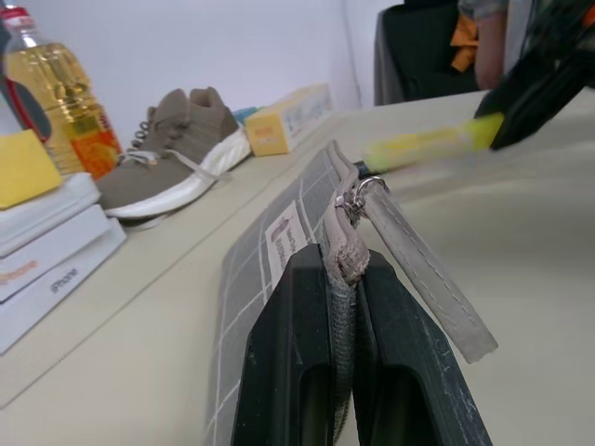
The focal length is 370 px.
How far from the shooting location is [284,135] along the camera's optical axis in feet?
1.711

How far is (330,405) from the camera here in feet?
0.201

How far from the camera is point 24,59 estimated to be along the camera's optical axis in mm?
468

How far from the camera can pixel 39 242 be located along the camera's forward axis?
0.293 metres

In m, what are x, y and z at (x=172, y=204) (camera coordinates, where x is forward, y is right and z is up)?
(0.413, -0.139, 0.023)

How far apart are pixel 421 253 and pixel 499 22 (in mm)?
921

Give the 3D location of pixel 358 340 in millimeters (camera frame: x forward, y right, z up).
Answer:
(68, 12, -22)

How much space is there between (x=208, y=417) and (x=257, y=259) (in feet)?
0.251

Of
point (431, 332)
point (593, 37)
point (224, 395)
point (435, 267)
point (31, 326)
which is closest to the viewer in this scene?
point (431, 332)

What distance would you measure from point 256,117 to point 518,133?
0.365m

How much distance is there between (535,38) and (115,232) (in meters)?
0.381

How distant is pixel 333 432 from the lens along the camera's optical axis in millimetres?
63

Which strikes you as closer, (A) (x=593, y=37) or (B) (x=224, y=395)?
(B) (x=224, y=395)

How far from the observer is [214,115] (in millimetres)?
496

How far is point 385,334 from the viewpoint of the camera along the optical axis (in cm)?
6.2

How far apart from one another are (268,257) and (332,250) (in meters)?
0.098

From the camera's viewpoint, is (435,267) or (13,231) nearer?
(435,267)

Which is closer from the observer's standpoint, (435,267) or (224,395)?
(435,267)

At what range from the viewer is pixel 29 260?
28.5 cm

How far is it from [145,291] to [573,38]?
328 millimetres

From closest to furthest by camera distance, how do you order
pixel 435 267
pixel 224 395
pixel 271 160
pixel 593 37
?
pixel 435 267 < pixel 224 395 < pixel 593 37 < pixel 271 160

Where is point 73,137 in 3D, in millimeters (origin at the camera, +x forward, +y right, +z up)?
(500, -305, 122)

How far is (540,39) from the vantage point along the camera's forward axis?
0.220 meters
